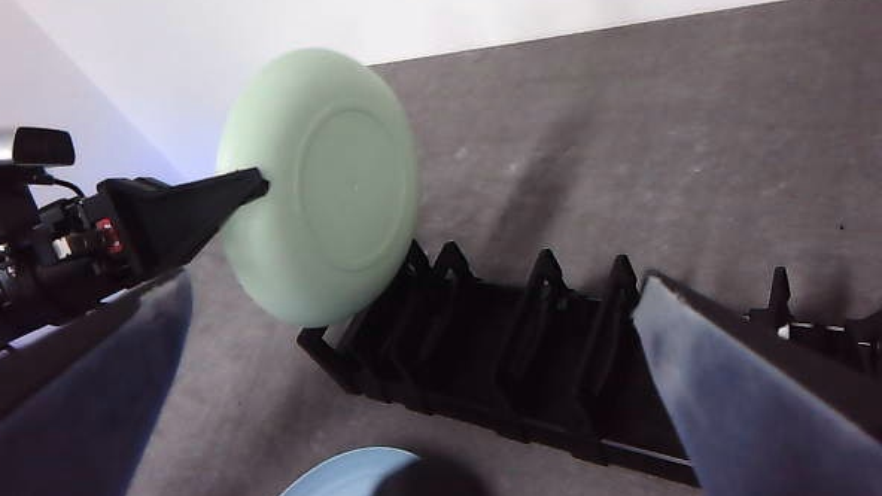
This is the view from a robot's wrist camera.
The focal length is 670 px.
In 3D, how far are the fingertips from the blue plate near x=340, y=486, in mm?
433
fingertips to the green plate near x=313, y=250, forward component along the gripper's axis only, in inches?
9.8
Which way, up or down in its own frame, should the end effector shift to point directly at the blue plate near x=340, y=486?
down
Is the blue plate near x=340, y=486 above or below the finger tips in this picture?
below
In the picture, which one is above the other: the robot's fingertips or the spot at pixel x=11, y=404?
the robot's fingertips
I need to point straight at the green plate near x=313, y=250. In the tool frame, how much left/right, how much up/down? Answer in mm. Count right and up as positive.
[-63, -133]
